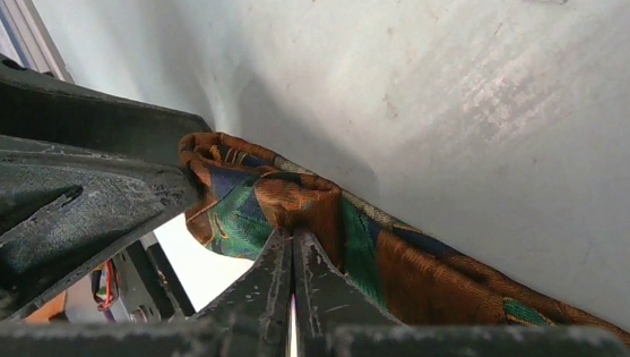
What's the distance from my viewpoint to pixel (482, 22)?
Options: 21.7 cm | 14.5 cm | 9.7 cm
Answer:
9.7 cm
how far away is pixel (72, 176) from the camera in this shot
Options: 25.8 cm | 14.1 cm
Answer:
14.1 cm
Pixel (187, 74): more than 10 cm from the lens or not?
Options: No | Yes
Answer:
Yes
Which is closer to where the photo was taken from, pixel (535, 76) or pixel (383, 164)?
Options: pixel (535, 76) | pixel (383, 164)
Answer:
pixel (535, 76)
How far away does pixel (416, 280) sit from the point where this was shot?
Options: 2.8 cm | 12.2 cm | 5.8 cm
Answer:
12.2 cm
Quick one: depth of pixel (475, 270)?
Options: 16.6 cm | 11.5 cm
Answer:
11.5 cm
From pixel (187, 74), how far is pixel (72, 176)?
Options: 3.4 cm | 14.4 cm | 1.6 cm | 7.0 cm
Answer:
7.0 cm
